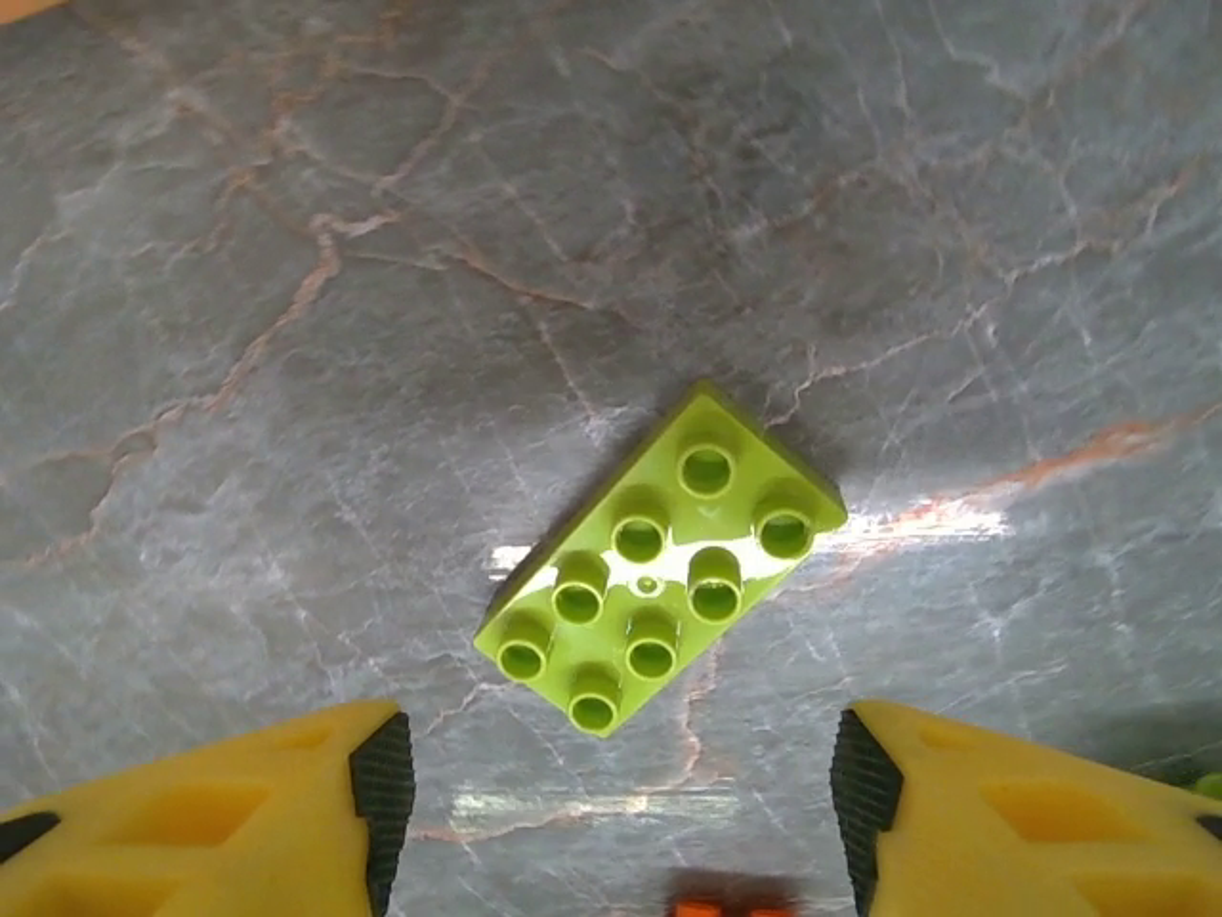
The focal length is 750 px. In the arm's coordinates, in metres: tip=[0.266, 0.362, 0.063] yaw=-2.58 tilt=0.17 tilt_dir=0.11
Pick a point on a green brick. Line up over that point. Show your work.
Green brick: pixel (711, 514)
Where the gripper would land: (653, 587)
Error right in the image ≈ 0.009 m
Error up in the image ≈ 0.014 m
Image right, in the arm's axes = (cos(yaw), sin(yaw)) = (cos(-2.58), sin(-2.58)) = (-0.846, -0.533)
Image up, in the arm's axes = (-sin(yaw), cos(yaw)) = (0.533, -0.846)
Move = error right · image right + error up · image up = 0.009 · (-0.846, -0.533) + 0.014 · (0.533, -0.846) = (0.000, -0.017) m
Goal = tip + move = (0.266, 0.362) + (0.000, -0.017) = (0.266, 0.345) m
Distance to move = √(0.000² + (-0.017)²) = 0.017 m
Lined up to begin with (within 0.02 m)? 0.017 < 0.02, so yes
